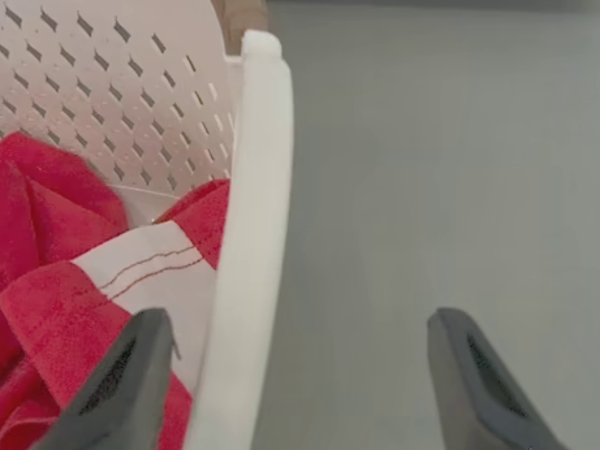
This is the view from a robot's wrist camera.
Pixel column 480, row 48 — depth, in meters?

0.301 meters

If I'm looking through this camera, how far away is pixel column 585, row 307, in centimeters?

26.6 centimeters

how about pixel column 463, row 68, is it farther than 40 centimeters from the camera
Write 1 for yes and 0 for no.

0

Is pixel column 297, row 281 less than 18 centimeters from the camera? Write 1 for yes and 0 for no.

0

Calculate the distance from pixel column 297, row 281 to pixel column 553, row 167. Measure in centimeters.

12.4 centimeters

